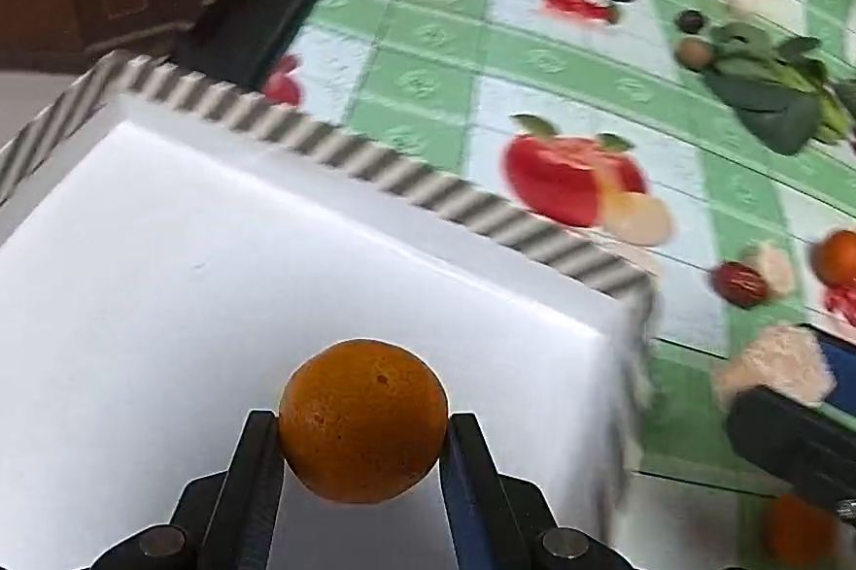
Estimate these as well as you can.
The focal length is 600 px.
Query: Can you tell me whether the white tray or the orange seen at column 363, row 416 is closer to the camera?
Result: the orange
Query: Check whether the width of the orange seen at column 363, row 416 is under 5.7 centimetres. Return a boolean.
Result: true
